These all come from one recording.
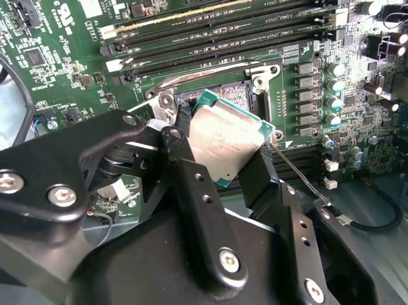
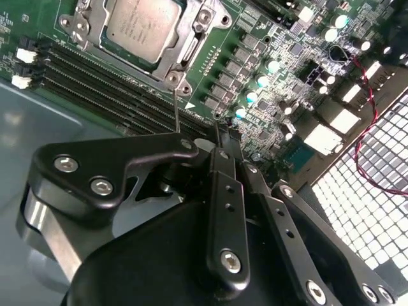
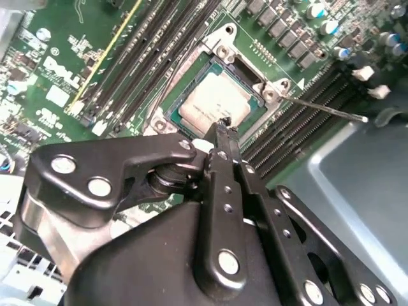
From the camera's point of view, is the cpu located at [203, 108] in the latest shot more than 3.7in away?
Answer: yes
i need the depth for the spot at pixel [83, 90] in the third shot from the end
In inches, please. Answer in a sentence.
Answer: It's roughly 7.6in from the lens.
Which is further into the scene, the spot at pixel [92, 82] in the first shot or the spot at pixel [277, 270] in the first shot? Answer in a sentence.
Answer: It's the spot at pixel [92, 82] in the first shot.
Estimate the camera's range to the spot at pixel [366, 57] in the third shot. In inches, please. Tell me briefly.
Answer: Somewhere near 6.8in.
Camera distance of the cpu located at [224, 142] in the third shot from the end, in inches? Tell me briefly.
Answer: Somewhere near 5.6in.
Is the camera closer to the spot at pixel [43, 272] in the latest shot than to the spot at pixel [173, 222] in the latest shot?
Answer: no
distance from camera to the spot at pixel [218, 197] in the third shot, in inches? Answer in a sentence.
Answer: The spot at pixel [218, 197] in the third shot sits about 3.4in away.
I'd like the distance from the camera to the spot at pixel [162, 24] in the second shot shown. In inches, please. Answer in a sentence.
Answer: Its depth is about 6.5in.
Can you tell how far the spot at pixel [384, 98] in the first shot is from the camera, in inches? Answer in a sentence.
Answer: It's roughly 7.8in from the lens.
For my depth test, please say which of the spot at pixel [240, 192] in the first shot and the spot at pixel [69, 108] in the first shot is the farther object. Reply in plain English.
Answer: The spot at pixel [240, 192] in the first shot, by depth.
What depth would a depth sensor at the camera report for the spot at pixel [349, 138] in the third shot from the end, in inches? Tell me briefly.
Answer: Depth: 8.5in.
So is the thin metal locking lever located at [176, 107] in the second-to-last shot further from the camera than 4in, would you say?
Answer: yes
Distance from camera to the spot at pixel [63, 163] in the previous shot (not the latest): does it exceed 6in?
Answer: no
